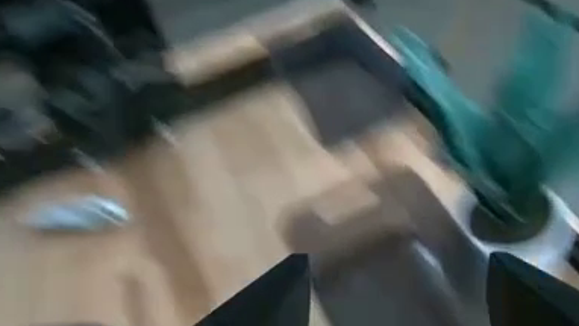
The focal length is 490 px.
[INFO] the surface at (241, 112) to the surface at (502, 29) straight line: 69.0 inches
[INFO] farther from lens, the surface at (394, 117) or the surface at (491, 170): The surface at (394, 117)
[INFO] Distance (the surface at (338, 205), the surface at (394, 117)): 6.2 inches
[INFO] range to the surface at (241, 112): 28.8 inches
